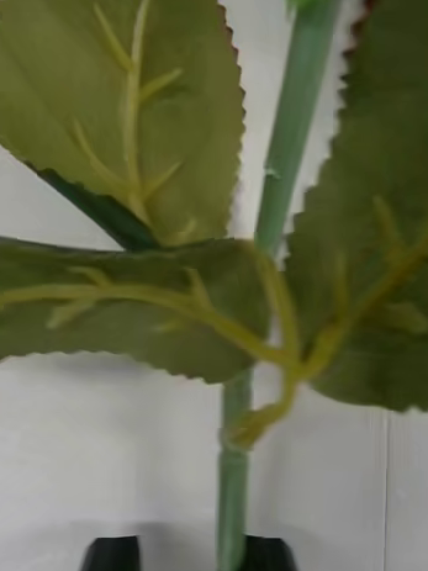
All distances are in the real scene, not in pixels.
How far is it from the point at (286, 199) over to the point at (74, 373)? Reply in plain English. Roughly 5.5cm in a straight line.
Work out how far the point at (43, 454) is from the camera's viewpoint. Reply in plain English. It's 10.3cm away.
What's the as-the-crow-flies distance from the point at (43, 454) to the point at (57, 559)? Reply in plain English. That's roughly 2.8cm.
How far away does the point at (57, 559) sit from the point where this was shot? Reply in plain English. 10.9cm, roughly.
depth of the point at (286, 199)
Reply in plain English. The point at (286, 199) sits about 9.1cm away.
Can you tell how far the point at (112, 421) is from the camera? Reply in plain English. Roughly 10.2cm from the viewpoint.
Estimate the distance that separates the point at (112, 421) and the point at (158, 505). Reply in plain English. Just about 2.3cm.
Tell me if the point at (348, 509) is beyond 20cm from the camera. no
